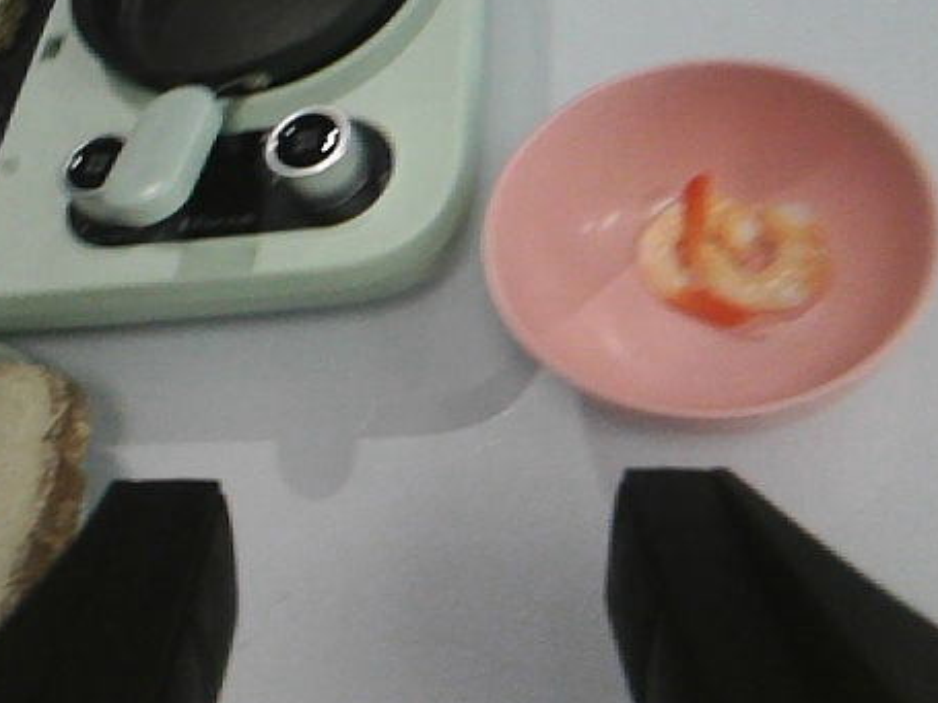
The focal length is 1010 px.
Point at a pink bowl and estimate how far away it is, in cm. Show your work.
Location: (780, 137)
Opposite edges: (712, 62), (712, 417)
Apparent size = 417 − 62 = 355 px
Actual size ≈ 11.7 cm
Distance = focal length × actual size ÷ apparent size = 1010 × 11.7 ÷ 355 = 33.3 cm
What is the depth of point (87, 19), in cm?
43.5
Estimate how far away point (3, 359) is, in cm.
41.8
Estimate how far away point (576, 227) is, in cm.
35.5
